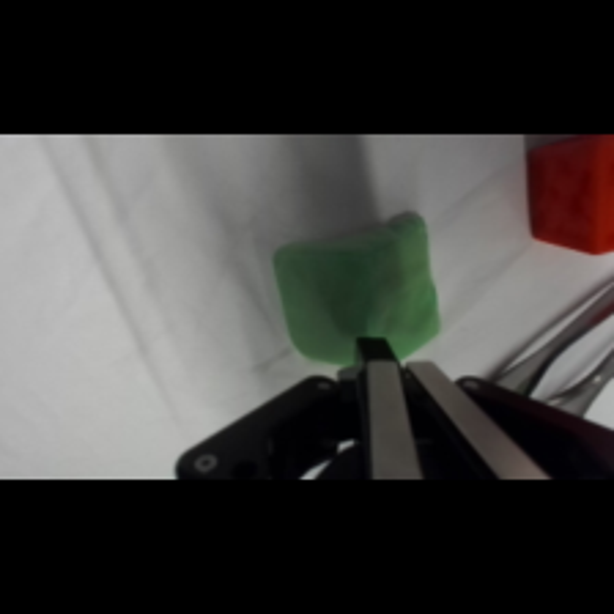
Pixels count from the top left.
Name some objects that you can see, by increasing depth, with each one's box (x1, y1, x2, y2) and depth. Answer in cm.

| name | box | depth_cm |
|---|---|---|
| red block | [529, 134, 614, 255] | 16.8 |
| green cloth | [274, 217, 441, 367] | 18.1 |
| metal fork | [545, 351, 614, 417] | 23.6 |

